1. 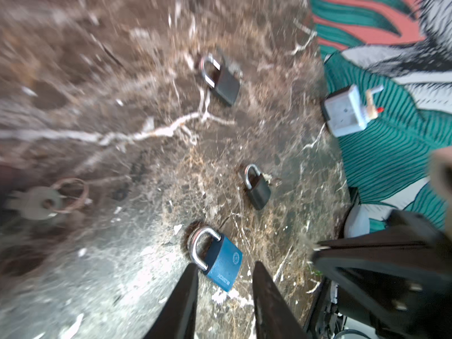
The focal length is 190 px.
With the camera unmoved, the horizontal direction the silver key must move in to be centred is right.
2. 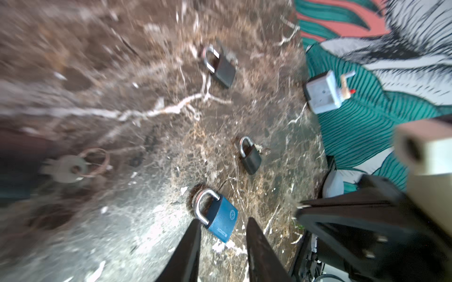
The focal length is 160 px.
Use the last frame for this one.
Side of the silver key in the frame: left.
